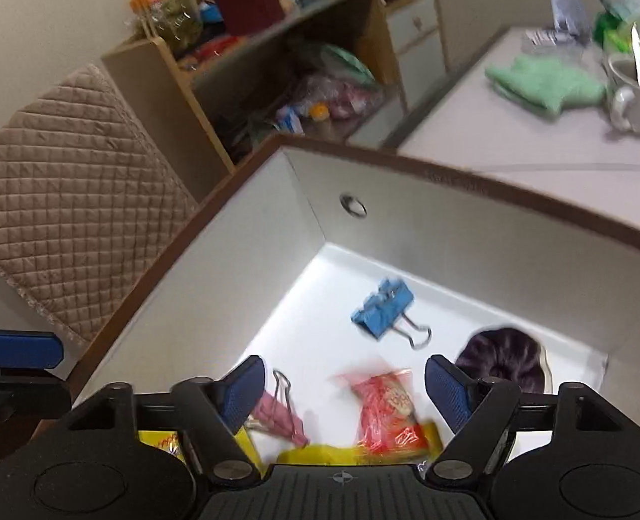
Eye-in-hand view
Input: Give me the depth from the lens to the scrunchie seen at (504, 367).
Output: 18.1 cm
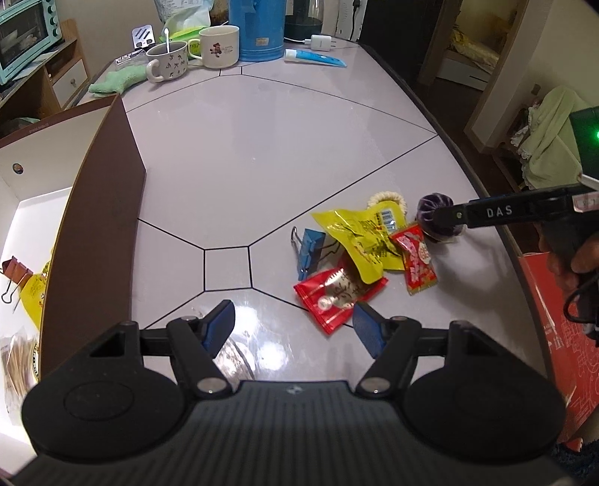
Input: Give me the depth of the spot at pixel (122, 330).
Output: 8.1 cm
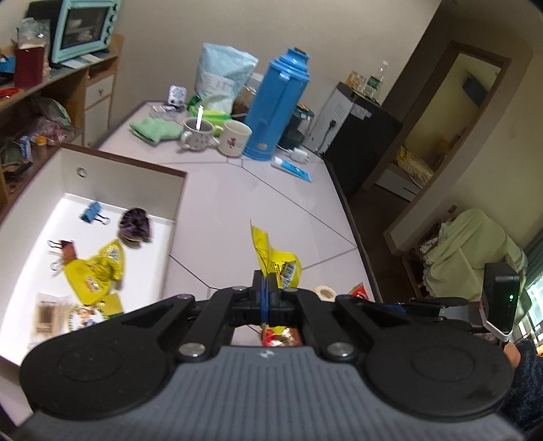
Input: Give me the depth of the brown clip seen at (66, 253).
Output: 28.6 cm
